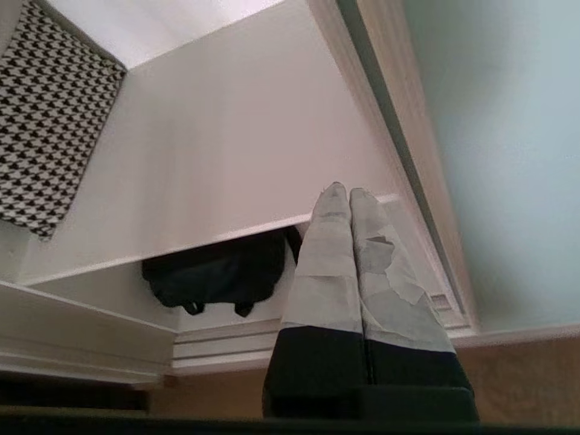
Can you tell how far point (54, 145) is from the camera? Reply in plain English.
Roughly 746 millimetres.
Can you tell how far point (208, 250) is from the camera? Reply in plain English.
Roughly 1000 millimetres.
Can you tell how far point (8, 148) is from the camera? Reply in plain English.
Roughly 684 millimetres.
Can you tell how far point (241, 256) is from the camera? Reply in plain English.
Roughly 983 millimetres.
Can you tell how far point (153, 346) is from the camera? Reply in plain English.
Roughly 1048 millimetres.
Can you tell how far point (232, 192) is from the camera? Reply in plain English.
Roughly 610 millimetres.
